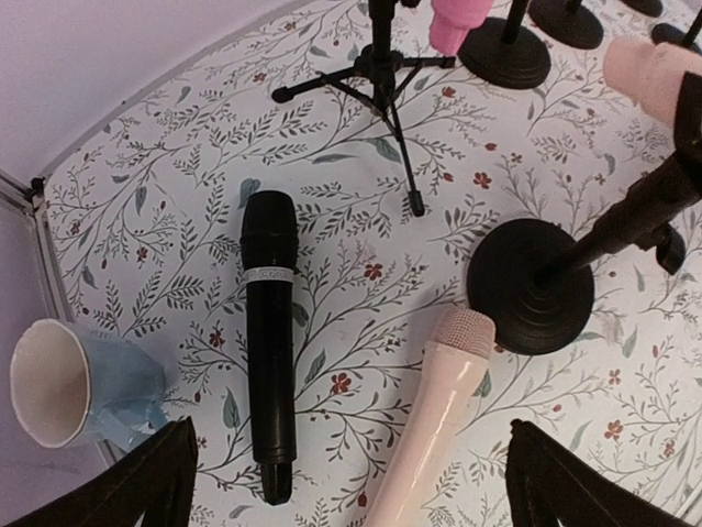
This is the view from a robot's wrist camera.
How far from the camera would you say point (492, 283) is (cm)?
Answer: Approx. 27.1 centimetres.
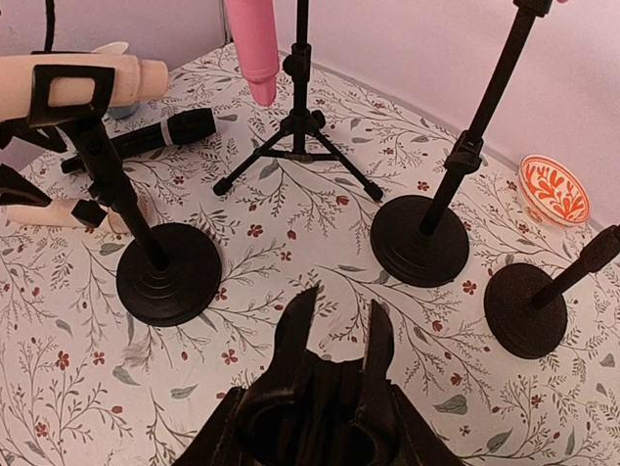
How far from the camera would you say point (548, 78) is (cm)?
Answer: Approx. 34.0 centimetres.
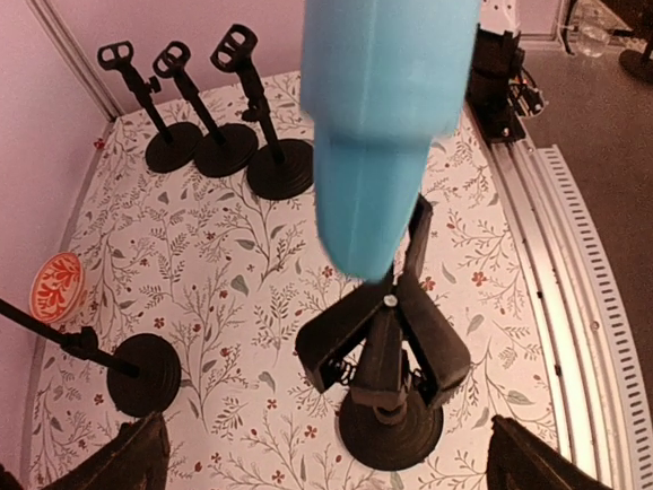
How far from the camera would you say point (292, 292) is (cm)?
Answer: Approx. 46.8 centimetres.
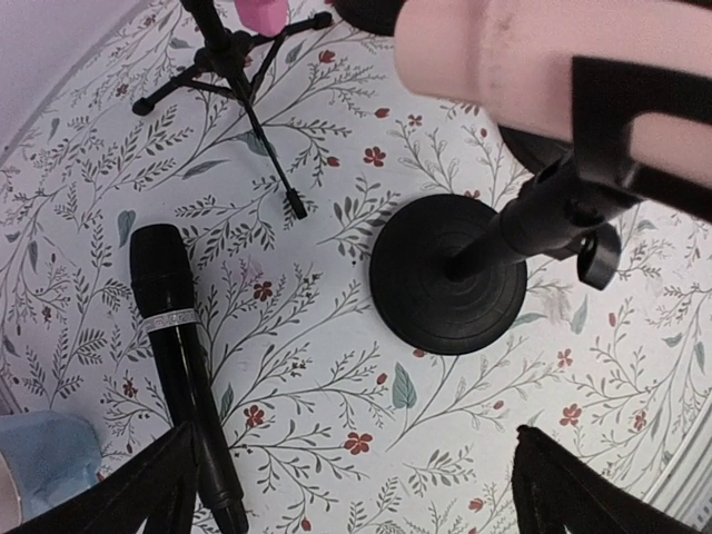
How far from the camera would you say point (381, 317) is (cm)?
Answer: Approx. 25.8 centimetres.
